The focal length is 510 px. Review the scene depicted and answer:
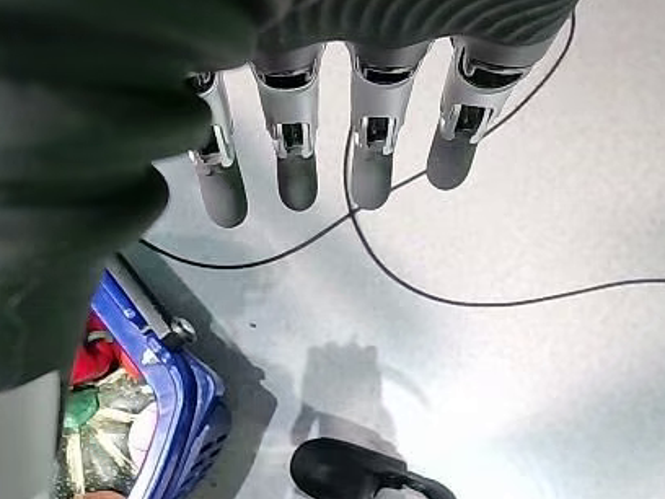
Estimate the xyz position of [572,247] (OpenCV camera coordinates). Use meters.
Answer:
(0.274, -0.001, 0.600)

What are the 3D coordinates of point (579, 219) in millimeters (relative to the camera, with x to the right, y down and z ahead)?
(284, -32, 610)

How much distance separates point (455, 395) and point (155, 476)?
390 mm

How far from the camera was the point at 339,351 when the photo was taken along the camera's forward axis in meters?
0.593

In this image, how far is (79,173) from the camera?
5.2cm

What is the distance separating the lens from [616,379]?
0.549 m

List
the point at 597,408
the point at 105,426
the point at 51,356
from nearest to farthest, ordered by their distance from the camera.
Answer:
the point at 51,356 → the point at 105,426 → the point at 597,408

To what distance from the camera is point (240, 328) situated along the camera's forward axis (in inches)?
24.23

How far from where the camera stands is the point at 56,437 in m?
0.075

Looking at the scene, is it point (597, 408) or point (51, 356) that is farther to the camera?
point (597, 408)

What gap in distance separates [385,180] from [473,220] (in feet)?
1.535

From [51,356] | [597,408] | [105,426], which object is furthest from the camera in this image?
[597,408]

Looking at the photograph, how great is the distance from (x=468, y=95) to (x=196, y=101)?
0.275 ft

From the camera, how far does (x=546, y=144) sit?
649 millimetres

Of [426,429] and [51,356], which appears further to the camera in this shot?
[426,429]

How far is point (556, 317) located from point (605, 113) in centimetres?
25.8

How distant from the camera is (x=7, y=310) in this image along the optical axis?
5.4 cm

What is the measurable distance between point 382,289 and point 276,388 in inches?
6.75

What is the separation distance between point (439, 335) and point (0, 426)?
0.553 metres

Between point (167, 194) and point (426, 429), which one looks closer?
point (167, 194)

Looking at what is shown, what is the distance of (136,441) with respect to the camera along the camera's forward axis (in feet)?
1.334

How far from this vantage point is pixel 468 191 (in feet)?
2.098

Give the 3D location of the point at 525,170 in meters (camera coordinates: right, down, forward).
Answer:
(0.230, -0.091, 0.640)
